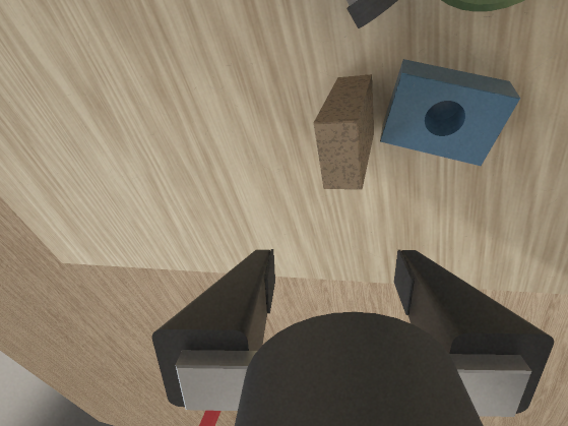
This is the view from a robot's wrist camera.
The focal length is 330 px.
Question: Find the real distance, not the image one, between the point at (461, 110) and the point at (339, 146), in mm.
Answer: 100

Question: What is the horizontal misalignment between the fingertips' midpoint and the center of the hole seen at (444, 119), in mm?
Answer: 52

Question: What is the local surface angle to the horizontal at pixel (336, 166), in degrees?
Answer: 0

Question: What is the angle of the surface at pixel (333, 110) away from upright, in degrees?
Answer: 0

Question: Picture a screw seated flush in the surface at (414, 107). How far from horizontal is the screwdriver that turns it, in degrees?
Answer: 90

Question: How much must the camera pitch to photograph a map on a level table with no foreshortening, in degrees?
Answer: 44

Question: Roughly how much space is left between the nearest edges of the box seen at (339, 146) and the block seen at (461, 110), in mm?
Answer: 7

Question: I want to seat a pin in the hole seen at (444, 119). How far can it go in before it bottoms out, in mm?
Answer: 27

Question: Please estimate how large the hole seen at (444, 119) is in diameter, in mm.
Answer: 25

